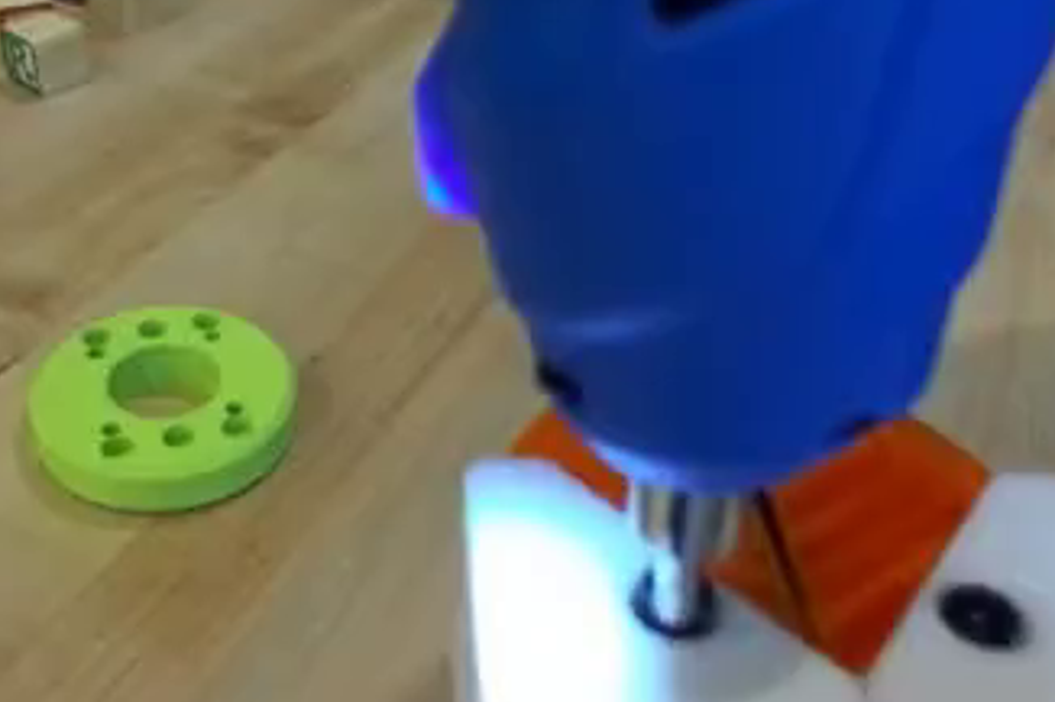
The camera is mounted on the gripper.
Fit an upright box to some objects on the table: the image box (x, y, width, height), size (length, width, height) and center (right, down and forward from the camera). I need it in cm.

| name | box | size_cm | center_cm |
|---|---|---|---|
| green plastic ring | [26, 307, 268, 204] | [8.5, 8.1, 2.1] | [-12.1, 2.2, 38.8] |

